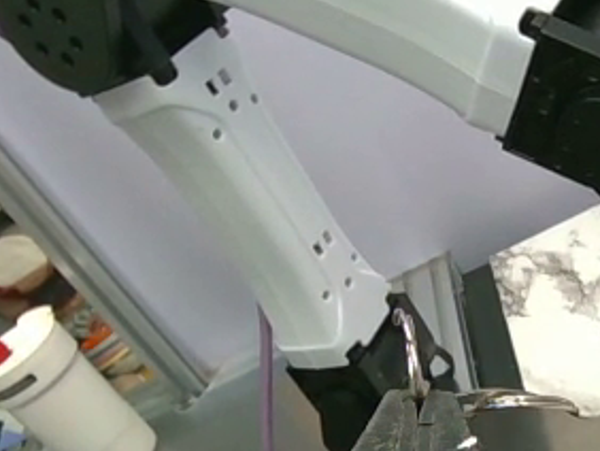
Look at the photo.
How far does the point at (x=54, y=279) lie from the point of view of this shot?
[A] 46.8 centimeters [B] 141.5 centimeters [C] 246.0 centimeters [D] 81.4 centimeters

[C] 246.0 centimeters

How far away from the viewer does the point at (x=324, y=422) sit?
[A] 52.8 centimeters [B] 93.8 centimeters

[A] 52.8 centimeters

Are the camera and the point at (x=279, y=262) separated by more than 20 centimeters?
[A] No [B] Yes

[B] Yes

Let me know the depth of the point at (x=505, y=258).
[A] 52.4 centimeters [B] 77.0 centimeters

[B] 77.0 centimeters

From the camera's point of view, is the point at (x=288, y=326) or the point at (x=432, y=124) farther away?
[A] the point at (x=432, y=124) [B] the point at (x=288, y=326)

[A] the point at (x=432, y=124)

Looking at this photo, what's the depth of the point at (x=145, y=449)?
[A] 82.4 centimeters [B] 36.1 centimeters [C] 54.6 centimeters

[A] 82.4 centimeters

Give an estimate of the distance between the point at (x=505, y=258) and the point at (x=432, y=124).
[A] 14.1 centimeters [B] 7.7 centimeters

[A] 14.1 centimeters

